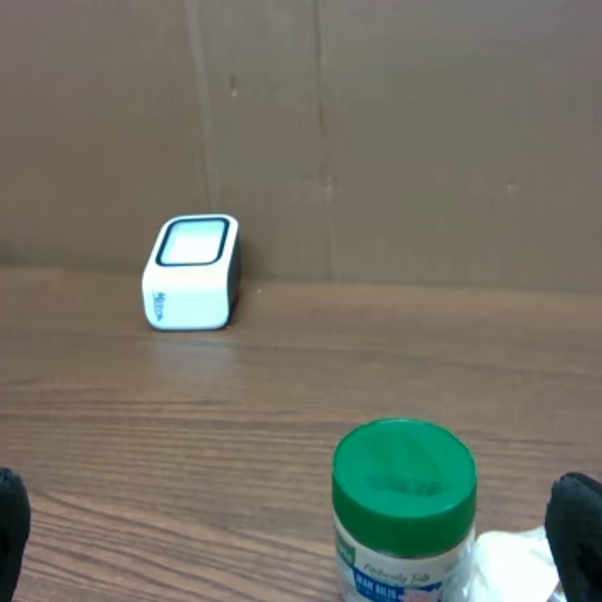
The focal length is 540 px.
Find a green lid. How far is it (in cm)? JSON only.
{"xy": [405, 469], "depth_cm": 24.2}
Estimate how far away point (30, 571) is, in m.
0.309
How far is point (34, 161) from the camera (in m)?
0.727
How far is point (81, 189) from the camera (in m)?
0.721
